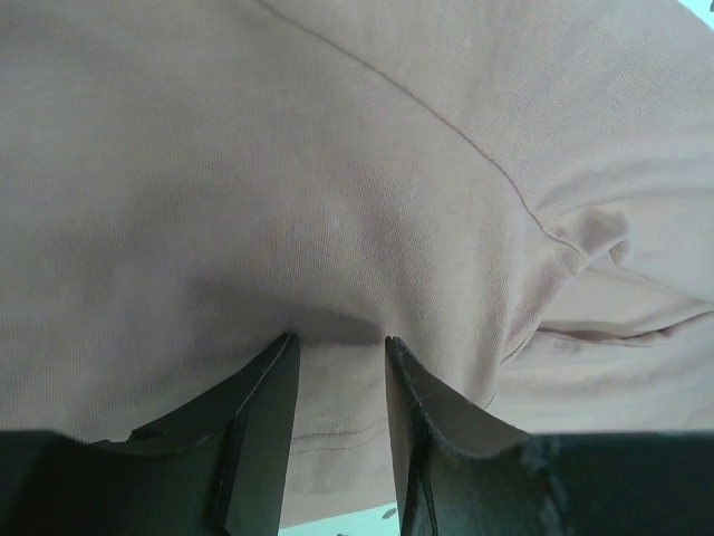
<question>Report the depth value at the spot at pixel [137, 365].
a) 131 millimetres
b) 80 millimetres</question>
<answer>a) 131 millimetres</answer>
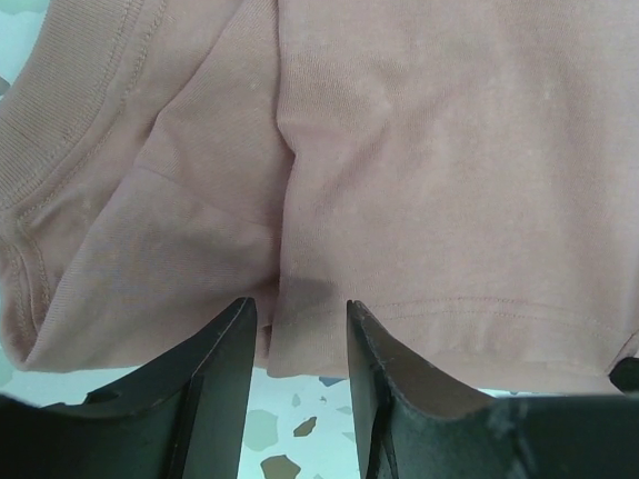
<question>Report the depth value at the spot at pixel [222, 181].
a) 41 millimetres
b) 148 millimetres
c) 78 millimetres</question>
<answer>b) 148 millimetres</answer>
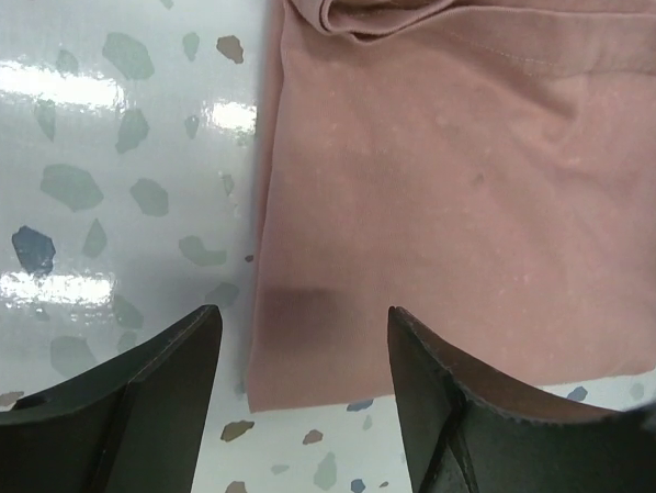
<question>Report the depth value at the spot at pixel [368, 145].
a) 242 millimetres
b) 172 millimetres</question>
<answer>b) 172 millimetres</answer>
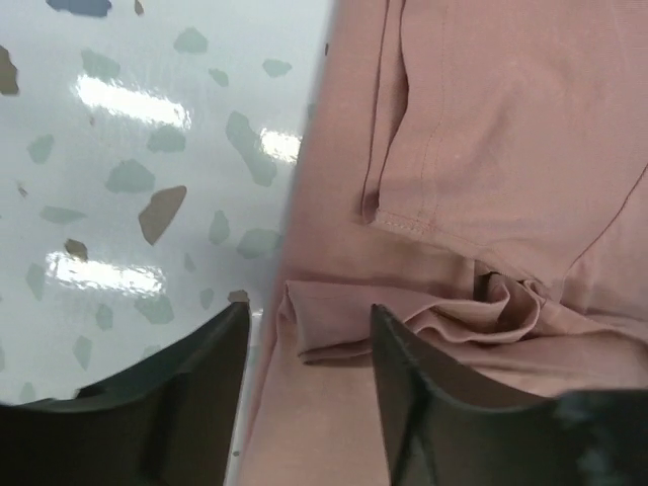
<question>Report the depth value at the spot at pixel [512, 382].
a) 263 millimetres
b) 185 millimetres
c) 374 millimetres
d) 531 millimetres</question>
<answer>b) 185 millimetres</answer>
